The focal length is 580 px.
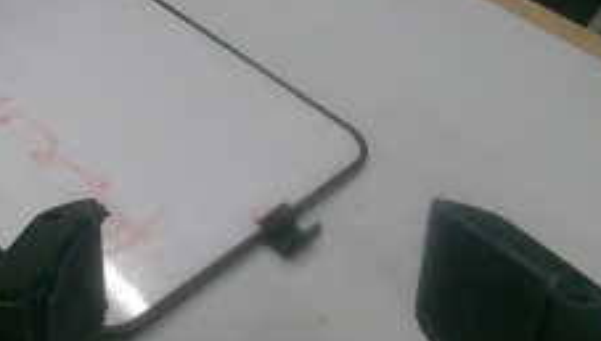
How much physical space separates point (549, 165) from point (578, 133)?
0.146 feet

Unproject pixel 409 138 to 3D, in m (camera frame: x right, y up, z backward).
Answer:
(0.050, 0.014, -0.287)

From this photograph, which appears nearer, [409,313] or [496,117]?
[409,313]

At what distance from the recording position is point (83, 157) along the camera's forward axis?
0.210 metres

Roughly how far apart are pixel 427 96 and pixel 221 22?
11.7 centimetres

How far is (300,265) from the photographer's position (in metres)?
0.207

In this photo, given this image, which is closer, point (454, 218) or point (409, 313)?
point (454, 218)

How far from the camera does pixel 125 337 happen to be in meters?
0.165

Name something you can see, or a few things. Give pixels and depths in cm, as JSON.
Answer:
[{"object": "small black clip", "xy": [289, 231], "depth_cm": 21.5}]

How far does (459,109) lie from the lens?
32.1 cm

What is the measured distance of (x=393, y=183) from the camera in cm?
25.8

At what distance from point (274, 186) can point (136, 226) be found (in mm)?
60

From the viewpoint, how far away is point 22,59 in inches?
9.58

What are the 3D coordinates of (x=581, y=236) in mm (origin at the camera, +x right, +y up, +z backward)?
(121, -30, -269)

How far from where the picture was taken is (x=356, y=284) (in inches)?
8.24

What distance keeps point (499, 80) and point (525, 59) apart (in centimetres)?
4.3

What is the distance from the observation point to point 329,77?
0.307 metres

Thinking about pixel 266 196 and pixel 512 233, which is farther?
pixel 266 196
